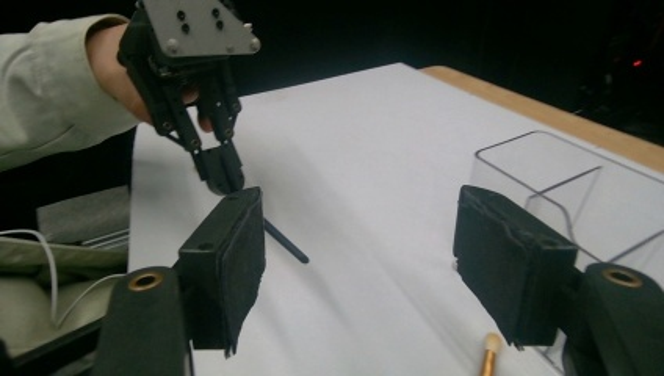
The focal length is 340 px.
**Which sits further from the lens, the spot at [93, 318] or the spot at [614, 155]?**
the spot at [614, 155]

**Do you think the spot at [118, 251] or the spot at [547, 285] is closer to the camera?**
the spot at [547, 285]

**Where along the depth axis is the spot at [343, 116], counting from the camera? No need to be exact.**
50 centimetres

**please estimate depth for the spot at [111, 224]
No need to be exact.**
135 centimetres

**I'd like the distance from the camera to the spot at [387, 357]. No need to be exact.**
21 centimetres

